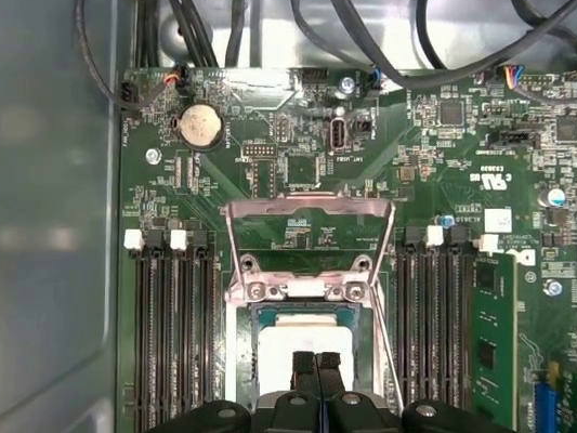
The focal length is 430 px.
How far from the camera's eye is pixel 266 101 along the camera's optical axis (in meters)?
0.209

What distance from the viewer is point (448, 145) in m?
0.209

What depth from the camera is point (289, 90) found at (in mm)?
210

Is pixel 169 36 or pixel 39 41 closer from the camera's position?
pixel 39 41

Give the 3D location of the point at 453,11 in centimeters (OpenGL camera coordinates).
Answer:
(8.8, 10.9, -22.4)

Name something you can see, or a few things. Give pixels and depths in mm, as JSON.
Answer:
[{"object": "cpu cover", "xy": [306, 285], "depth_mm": 202}, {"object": "board", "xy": [435, 157], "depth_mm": 209}]

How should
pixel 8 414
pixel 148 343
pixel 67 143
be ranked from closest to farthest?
pixel 8 414, pixel 67 143, pixel 148 343

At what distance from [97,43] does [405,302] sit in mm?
184

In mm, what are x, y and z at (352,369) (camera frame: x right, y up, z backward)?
(30, -71, -200)

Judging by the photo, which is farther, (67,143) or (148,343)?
(148,343)

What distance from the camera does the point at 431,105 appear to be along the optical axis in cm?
21.0

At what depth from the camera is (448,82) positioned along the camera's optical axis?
210mm

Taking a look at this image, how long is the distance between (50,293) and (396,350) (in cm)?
15.1

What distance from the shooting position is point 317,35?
0.224 meters

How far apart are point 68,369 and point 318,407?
10.9 centimetres

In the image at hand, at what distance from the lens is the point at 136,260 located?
0.203m

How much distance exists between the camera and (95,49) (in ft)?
0.611

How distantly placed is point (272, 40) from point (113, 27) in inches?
3.09
